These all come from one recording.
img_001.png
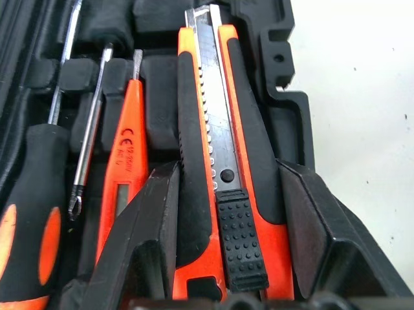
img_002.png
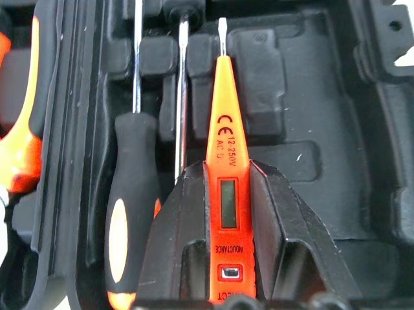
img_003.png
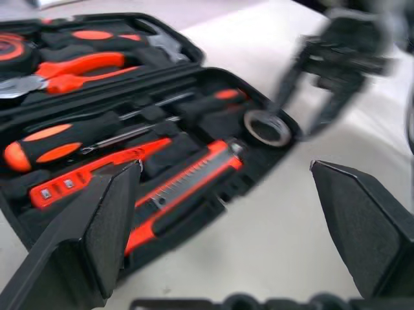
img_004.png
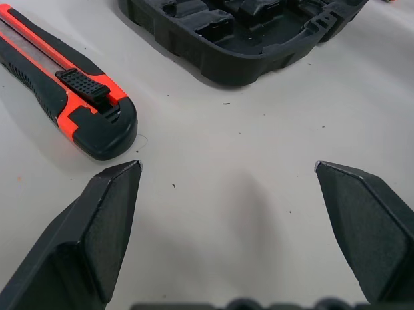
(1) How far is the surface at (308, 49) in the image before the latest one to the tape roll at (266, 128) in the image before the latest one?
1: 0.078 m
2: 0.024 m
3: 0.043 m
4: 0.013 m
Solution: 1: 0.078 m
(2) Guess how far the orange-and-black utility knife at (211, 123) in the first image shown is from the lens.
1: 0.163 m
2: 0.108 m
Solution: 2: 0.108 m
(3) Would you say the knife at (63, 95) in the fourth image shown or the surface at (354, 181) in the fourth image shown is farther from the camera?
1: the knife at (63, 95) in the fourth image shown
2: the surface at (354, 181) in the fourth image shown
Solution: 1: the knife at (63, 95) in the fourth image shown
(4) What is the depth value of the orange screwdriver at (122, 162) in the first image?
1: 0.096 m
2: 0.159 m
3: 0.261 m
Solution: 1: 0.096 m
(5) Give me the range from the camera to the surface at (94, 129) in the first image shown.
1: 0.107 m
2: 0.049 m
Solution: 1: 0.107 m
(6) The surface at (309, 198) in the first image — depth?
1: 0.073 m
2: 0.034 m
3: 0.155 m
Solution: 1: 0.073 m
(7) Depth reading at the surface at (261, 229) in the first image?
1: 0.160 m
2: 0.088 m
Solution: 2: 0.088 m
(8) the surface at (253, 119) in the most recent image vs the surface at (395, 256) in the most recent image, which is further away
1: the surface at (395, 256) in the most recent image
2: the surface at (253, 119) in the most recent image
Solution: 2: the surface at (253, 119) in the most recent image
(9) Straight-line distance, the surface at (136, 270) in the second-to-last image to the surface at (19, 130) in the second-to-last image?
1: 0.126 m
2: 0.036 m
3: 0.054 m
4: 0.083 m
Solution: 1: 0.126 m
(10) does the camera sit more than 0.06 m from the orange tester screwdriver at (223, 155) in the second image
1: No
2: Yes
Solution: 2: Yes
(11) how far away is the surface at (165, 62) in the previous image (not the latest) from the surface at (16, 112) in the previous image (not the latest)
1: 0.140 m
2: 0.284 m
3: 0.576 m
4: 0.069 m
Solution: 1: 0.140 m
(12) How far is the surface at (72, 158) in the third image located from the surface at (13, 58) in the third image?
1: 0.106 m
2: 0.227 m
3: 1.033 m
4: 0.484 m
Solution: 1: 0.106 m
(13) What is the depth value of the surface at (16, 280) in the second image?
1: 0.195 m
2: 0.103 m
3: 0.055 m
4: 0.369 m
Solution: 2: 0.103 m
